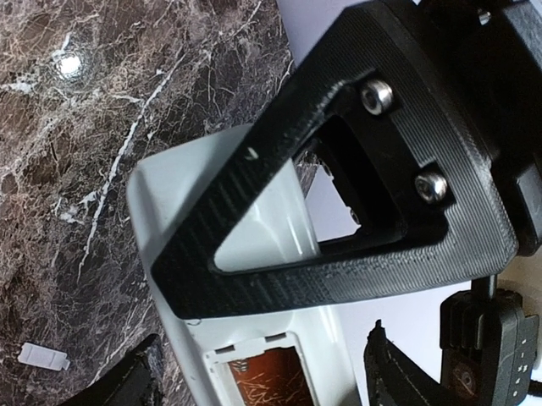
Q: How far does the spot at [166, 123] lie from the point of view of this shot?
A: I'd say 12.3 in.
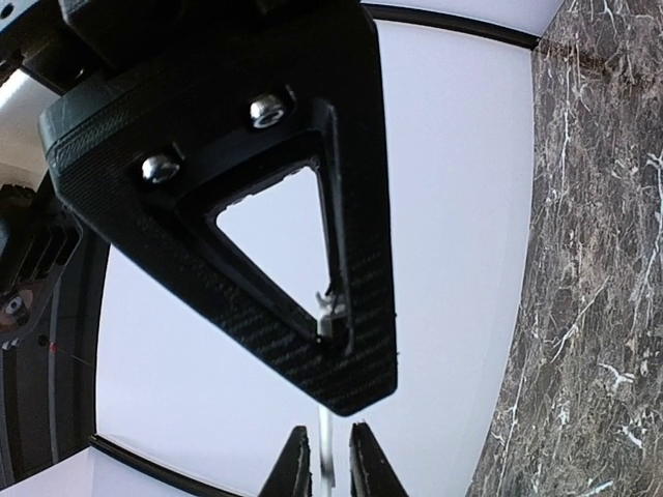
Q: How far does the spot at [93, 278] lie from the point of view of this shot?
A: I'd say 107.7 in.
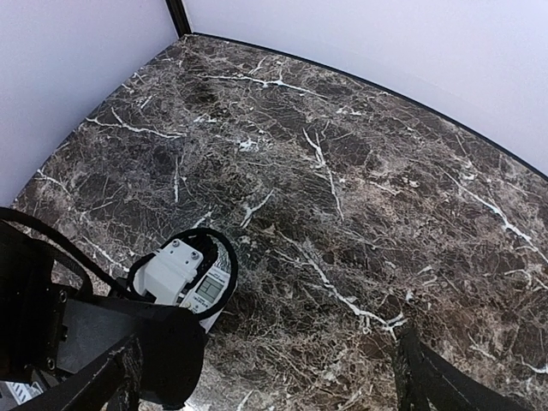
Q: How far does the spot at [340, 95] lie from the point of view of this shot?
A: I'd say 19.4 in.
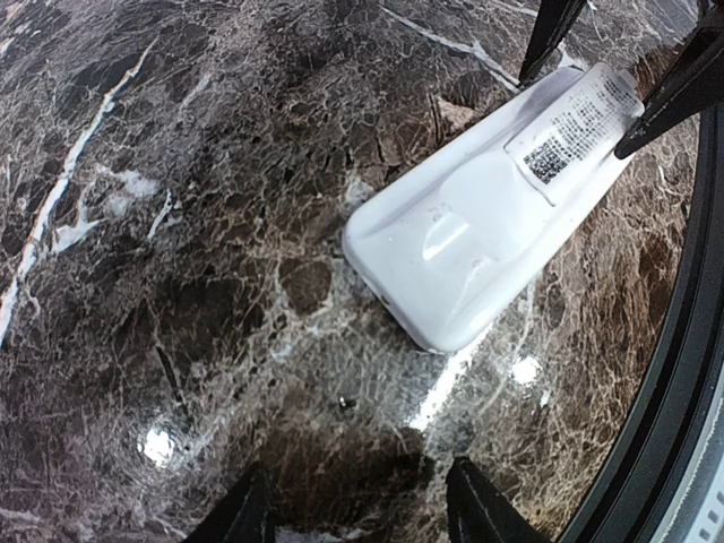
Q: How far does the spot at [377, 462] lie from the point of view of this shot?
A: I'd say 4.1 in.
